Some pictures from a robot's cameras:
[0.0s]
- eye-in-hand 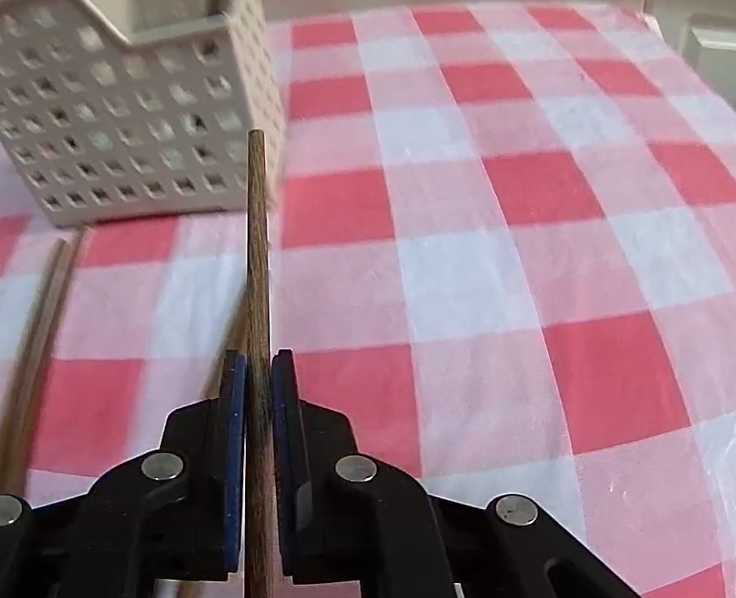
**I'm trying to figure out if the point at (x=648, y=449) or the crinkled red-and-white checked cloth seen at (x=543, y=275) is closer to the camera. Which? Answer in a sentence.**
The point at (x=648, y=449) is nearer the lens.

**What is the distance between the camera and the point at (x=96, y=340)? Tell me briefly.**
About 21.5 centimetres from the camera.

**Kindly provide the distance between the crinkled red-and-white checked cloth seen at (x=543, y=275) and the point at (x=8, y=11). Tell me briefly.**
26.6 centimetres

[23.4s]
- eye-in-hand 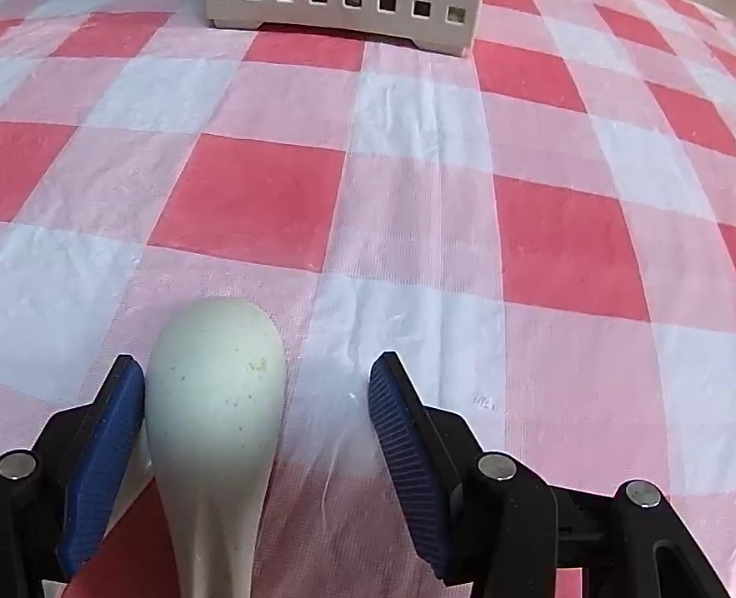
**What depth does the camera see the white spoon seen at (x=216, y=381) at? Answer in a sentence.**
The camera is 11.3 centimetres from the white spoon seen at (x=216, y=381).

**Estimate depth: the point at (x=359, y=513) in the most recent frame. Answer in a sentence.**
That's 11.5 centimetres.

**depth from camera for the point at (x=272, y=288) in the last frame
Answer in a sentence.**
The camera is 14.8 centimetres from the point at (x=272, y=288) in the last frame.

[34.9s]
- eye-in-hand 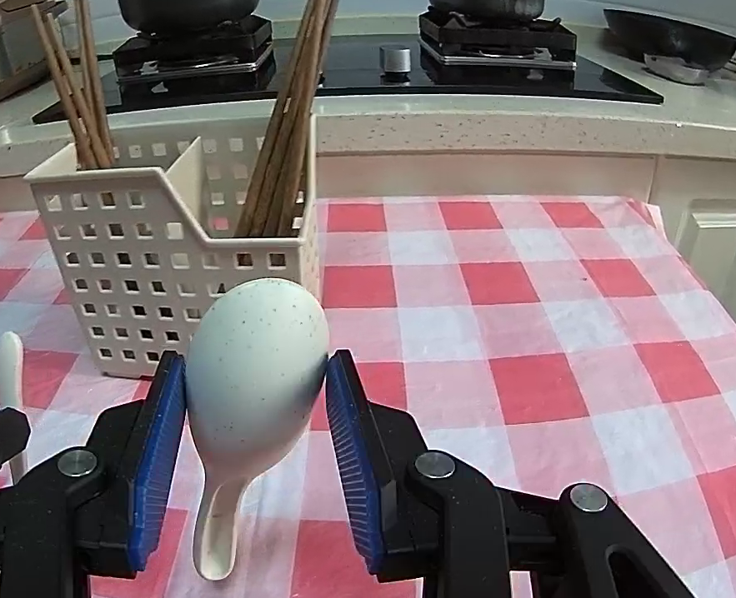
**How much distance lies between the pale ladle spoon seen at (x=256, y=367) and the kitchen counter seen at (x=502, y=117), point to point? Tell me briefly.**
Estimated: 43.3 centimetres.

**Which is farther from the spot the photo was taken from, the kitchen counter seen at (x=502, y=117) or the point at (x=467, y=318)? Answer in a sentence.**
The kitchen counter seen at (x=502, y=117) lies farther out.

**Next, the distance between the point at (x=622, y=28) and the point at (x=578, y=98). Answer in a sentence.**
It's about 47.6 centimetres.

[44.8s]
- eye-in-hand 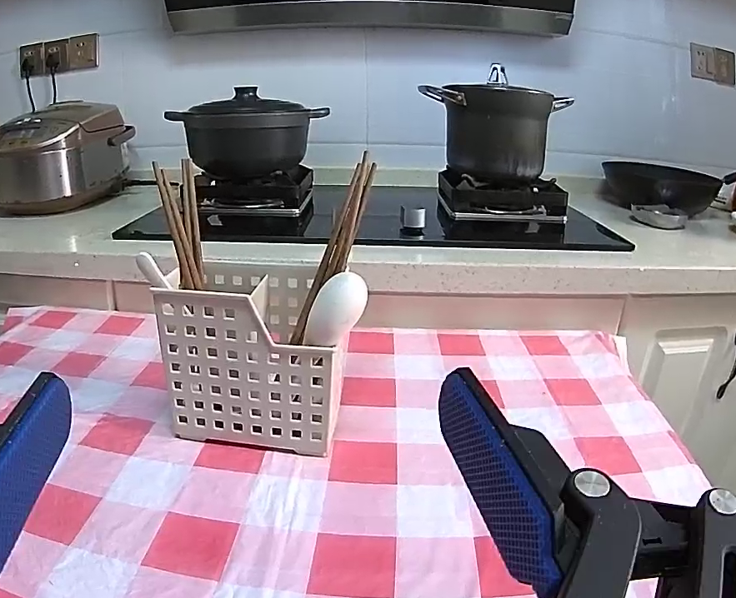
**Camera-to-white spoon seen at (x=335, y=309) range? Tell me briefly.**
Looks like 37.2 centimetres.

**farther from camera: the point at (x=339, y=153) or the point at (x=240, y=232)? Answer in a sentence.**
That would be the point at (x=339, y=153).

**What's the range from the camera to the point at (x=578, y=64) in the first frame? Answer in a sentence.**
The camera is 34.6 centimetres from the point at (x=578, y=64) in the first frame.

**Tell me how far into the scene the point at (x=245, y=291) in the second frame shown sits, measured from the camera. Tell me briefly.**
Somewhere near 14.6 centimetres.

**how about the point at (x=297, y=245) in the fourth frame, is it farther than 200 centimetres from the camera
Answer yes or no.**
no

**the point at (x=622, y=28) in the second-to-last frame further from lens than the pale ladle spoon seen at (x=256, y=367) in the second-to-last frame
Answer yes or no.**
yes

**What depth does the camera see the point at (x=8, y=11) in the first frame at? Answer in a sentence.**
That's 15.5 centimetres.

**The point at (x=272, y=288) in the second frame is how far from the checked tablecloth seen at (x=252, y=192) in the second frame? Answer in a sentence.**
They're about 4.0 centimetres apart.

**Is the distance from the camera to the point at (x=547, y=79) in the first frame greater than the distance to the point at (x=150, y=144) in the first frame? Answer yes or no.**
yes

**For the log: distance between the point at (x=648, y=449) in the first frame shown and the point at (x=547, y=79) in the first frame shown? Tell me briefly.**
Approximately 26.5 centimetres.

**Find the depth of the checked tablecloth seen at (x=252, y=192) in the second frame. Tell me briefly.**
Maybe 16.8 centimetres.

